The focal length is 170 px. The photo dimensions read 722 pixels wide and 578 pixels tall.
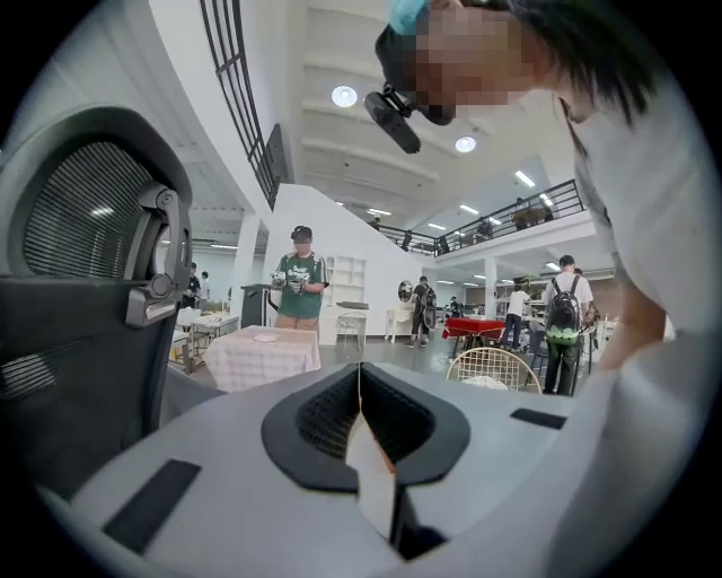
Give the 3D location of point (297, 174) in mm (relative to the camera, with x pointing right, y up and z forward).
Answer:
(-1847, 3281, 4457)

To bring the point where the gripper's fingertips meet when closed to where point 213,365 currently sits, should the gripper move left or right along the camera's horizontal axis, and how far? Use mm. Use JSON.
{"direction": "left", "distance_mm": 898}

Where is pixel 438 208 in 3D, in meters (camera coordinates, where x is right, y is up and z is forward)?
(2.840, 2.662, 5.439)

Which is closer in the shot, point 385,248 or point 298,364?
point 298,364

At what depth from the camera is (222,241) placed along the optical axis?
12.576ft

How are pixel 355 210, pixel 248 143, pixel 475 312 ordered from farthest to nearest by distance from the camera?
pixel 355 210, pixel 475 312, pixel 248 143

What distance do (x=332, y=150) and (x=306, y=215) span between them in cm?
258.5

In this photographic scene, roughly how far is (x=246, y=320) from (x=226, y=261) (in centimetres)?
306.2

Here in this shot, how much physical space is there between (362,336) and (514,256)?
13.777ft

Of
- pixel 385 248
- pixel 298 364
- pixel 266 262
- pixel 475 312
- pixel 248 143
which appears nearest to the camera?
pixel 298 364

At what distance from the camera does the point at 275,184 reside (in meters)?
3.324

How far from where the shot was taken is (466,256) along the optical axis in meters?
4.375

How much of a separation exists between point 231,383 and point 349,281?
286.9 cm

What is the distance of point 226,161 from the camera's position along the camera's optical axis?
136.3 cm

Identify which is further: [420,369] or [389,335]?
[389,335]

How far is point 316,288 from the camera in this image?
151.1 cm

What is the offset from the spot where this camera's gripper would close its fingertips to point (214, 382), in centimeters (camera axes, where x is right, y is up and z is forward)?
(-90.7, -56.9, 67.2)

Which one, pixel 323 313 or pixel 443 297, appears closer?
pixel 323 313

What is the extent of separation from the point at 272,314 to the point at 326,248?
1.735 meters

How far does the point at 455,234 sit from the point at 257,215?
18.806 ft

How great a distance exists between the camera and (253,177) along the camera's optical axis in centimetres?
209.4

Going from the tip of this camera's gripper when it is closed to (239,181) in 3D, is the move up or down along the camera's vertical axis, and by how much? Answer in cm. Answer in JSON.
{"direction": "up", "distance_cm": 139.2}

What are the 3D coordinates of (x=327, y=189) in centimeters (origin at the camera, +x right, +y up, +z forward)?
(-116.9, 357.3, 592.6)

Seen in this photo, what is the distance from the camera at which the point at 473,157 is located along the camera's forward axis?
3.724 m

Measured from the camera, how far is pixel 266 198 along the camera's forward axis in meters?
3.135

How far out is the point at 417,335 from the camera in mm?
3555

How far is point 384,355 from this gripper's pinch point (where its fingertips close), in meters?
2.908
